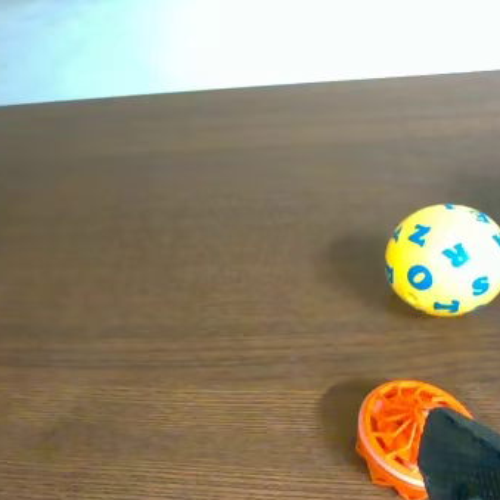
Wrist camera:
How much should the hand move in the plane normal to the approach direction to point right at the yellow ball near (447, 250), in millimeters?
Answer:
The gripper should go 133mm to the right and 31mm down.
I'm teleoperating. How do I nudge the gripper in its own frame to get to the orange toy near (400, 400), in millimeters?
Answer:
The hand-frame displacement from the fingertips to the orange toy near (400, 400) is 96mm to the right, 85mm down and 105mm forward.
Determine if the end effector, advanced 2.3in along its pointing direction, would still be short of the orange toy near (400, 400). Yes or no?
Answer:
Yes.
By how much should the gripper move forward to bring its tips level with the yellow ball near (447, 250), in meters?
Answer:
Approx. 0.161m.
